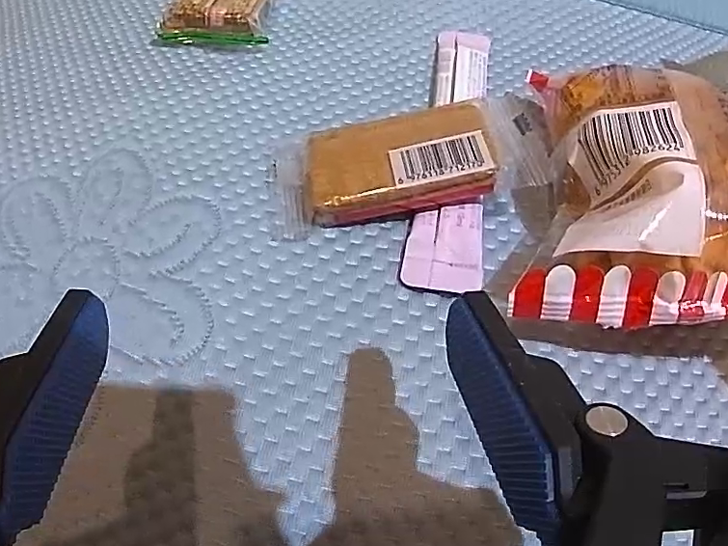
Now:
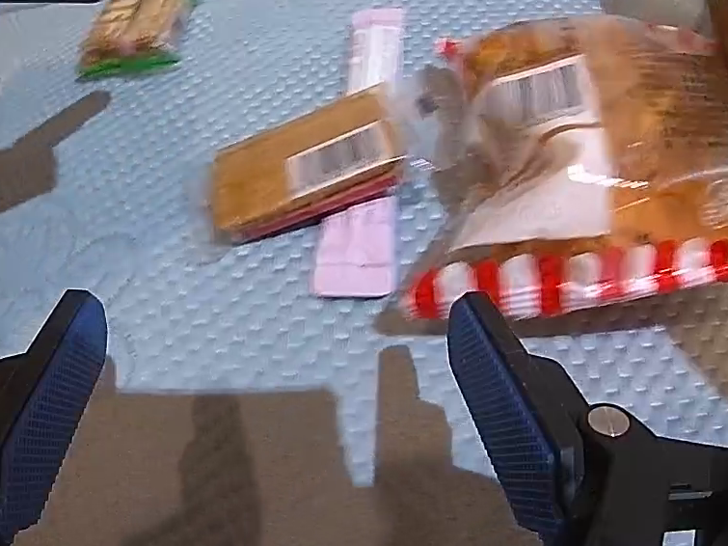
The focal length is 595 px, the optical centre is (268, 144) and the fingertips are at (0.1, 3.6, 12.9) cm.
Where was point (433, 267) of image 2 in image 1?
[536, 268]
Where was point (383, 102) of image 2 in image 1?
[484, 114]
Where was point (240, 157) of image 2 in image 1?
[336, 143]
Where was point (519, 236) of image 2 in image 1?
[623, 248]
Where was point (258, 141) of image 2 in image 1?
[354, 131]
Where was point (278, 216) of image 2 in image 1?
[375, 204]
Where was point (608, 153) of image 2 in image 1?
[703, 187]
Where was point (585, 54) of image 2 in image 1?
[678, 102]
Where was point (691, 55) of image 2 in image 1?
out of view
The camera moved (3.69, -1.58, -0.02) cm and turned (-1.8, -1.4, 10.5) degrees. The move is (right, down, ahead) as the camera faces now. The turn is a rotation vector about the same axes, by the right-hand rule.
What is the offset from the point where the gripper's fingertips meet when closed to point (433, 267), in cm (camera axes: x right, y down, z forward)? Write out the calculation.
In image 1: (536, 268)
Lens distortion: too large to triangulate
Depth by eye ≈ 14.0 cm
Right of the camera ≈ 4.1 cm
Down from the camera ≈ 3.0 cm
From the fingertips = (right, down, depth) − fingertips = (4.1, 3.0, 14.0) − (0.1, 3.6, 12.9) = (4.0, -0.6, 1.1) cm
Between the fingers? maybe
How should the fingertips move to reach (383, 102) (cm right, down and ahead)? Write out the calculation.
In image 1: (484, 114)
Lens distortion: too large to triangulate
Depth by eye ≈ 18.7 cm
Right of the camera = (x − centre x) × depth ÷ focal length = (383 − 268) × 18.7 ÷ 595 = 3.6 cm
Down from the camera = (y − centre y) × depth ÷ focal length = (102 − 144) × 18.7 ÷ 595 = -1.3 cm
From the fingertips = (right, down, depth) − fingertips = (3.6, -1.3, 18.7) − (0.1, 3.6, 12.9) = (3.5, -4.9, 5.8) cm
Between the fingers? no
